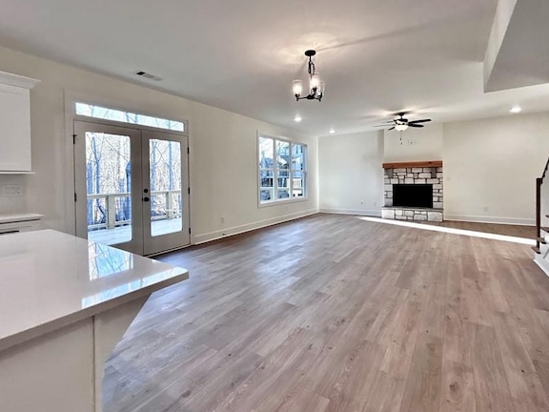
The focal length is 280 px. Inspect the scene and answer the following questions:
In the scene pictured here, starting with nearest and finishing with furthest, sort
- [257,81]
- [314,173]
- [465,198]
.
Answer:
[257,81]
[465,198]
[314,173]

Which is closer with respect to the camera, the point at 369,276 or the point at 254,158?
the point at 369,276

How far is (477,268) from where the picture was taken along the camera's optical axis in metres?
3.80

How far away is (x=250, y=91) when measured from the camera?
4567 mm

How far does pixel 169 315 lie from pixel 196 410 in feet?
3.79

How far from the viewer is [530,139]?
265 inches

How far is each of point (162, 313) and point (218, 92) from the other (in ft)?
11.4

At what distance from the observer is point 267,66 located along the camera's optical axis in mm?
3570

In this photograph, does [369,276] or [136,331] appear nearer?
[136,331]

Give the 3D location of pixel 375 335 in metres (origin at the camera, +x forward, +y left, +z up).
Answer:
(2.21, -0.77, -0.99)

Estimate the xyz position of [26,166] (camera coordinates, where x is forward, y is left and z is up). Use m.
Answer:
(2.95, 2.63, 0.42)

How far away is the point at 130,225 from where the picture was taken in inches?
165

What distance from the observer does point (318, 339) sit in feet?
7.04

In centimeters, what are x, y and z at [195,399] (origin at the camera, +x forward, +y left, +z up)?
(157, 44, -106)

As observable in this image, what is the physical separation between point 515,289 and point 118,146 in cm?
522

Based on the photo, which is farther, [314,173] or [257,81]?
[314,173]

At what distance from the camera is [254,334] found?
87.4 inches

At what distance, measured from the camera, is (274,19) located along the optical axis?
8.35ft

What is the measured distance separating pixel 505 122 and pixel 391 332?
7.29 metres

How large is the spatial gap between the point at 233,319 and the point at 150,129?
3357 millimetres

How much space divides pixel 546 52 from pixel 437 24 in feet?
3.27

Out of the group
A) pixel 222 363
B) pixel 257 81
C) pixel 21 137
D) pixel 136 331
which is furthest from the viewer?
pixel 257 81

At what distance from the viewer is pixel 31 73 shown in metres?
3.18
